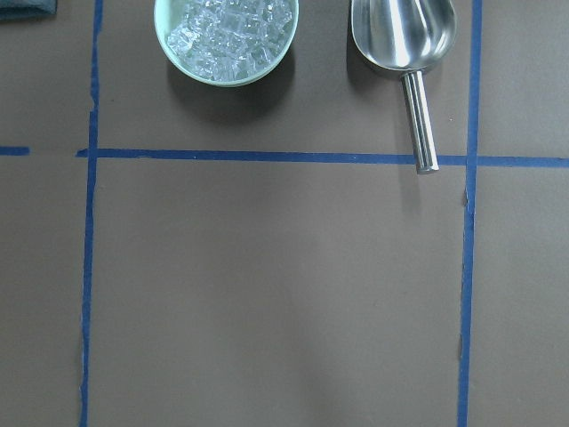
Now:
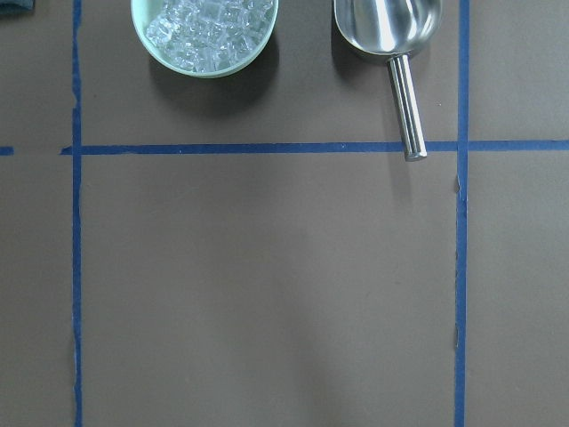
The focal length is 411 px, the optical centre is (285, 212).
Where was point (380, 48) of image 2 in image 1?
[395, 63]
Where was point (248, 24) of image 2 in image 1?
[267, 36]
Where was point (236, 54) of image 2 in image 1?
[254, 65]
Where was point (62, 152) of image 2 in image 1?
[78, 154]
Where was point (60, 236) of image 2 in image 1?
[72, 236]
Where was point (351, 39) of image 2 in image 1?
[367, 54]
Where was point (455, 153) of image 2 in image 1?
[464, 167]
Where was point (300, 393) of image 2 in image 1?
[306, 399]
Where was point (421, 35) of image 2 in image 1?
[435, 52]
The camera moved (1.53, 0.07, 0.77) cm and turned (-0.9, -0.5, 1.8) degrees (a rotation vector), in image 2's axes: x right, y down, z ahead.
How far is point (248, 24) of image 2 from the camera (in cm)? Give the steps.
Match in image 1: (267, 36)
Lens distortion: small
With the camera's turn undone = (267, 36) rotated by (0.9, 0.5, -1.8) degrees = (265, 29)
Parallax in x = 265 - 248 = 17 px
Pixels from centre = 265 - 285 = -20 px
Depth = (focal length * move right - pixels from centre * move ahead) / parallax = (411 * 1.53 - (-20) * 0.77) / 17 = (628.83 - (-15.4)) / 17 = 644.23 / 17 = 37.9 cm
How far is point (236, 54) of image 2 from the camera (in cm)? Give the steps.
Match in image 1: (254, 65)
Lens distortion: small
With the camera's turn undone = (254, 65) rotated by (0.9, 0.5, -1.8) degrees = (253, 59)
Parallax in x = 253 - 236 = 17 px
Pixels from centre = 253 - 285 = -32 px
Depth = (focal length * move right - pixels from centre * move ahead) / parallax = (411 * 1.53 - (-32) * 0.77) / 17 = (628.83 - (-24.64)) / 17 = 653.47 / 17 = 38.4 cm
